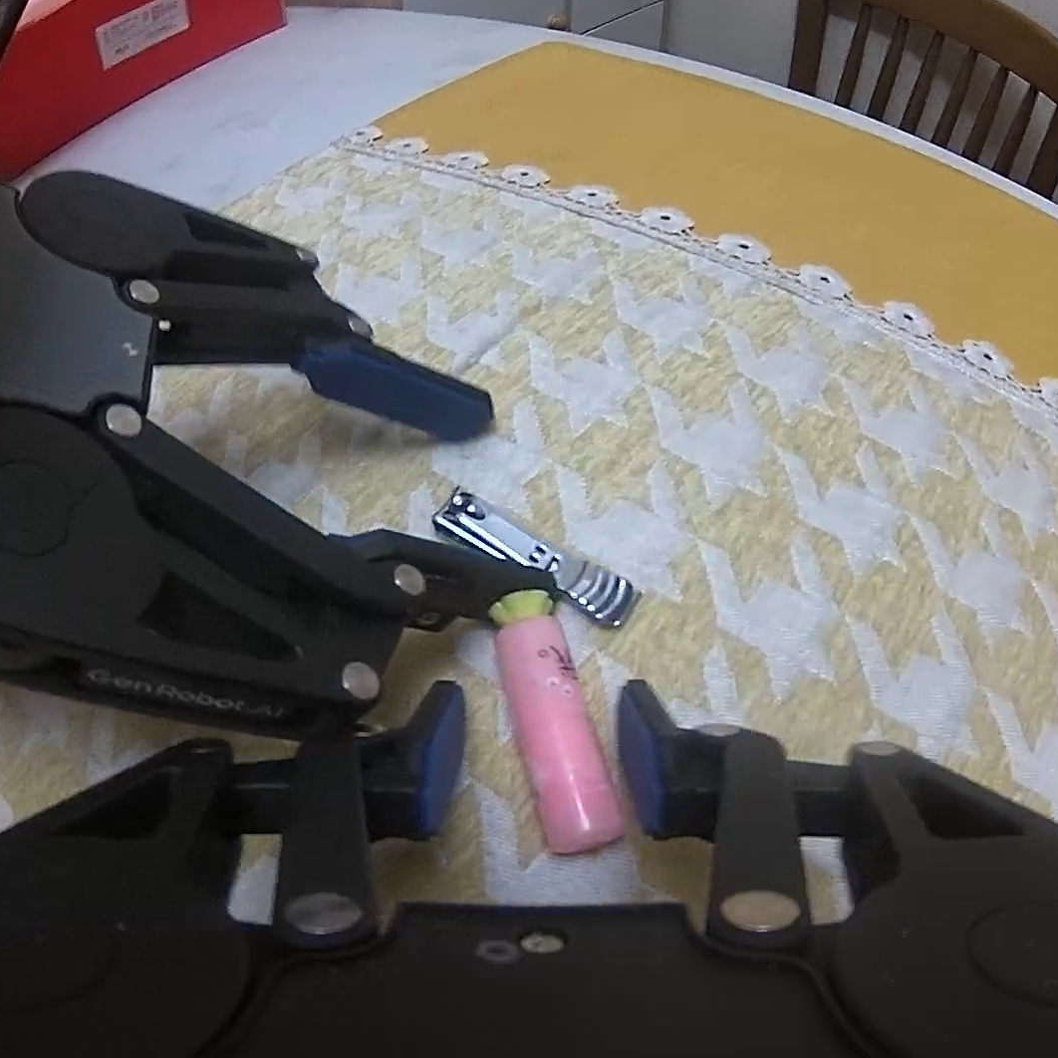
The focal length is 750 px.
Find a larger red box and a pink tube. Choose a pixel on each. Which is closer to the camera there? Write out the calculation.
Larger red box: pixel (162, 37), depth ≈ 41.5 cm
Pink tube: pixel (566, 744), depth ≈ 15.7 cm
Compare the depths: 15.7 < 41.5
Closer to the camera: pink tube
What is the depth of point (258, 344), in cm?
16.8
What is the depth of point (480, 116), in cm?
35.4
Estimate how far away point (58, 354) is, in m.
0.112
